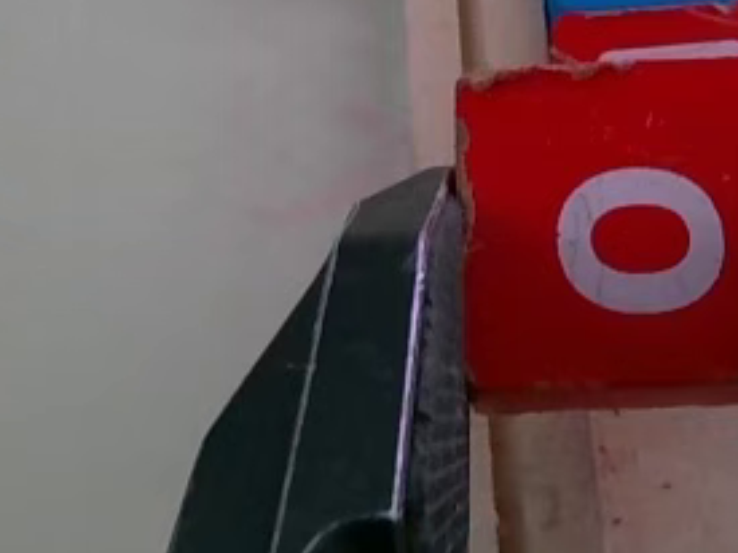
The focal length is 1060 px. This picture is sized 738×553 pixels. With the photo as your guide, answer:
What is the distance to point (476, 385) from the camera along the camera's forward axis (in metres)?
0.087

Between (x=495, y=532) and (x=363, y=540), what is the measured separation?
0.054 m

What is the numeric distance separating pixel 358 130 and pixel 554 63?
0.026 m

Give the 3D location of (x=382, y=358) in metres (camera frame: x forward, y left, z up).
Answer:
(0.070, -0.001, -0.005)

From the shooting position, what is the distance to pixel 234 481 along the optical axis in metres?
0.065

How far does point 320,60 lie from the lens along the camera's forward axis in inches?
5.52

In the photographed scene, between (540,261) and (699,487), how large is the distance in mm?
38

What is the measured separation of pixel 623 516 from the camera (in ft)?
0.361

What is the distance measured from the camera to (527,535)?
112mm

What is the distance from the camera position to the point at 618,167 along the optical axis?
90 millimetres

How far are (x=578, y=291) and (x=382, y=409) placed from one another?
0.028 metres

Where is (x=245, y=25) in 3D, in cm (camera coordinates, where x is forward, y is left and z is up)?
(14.4, 1.6, 3.4)

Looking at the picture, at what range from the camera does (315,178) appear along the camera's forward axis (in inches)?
5.25

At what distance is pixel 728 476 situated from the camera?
0.111 m

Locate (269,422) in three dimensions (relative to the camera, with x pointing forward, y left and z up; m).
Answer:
(0.068, 0.006, -0.009)

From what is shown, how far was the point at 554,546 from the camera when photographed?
111 millimetres

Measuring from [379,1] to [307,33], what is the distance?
0.036 ft

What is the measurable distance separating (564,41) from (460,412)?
0.061 meters
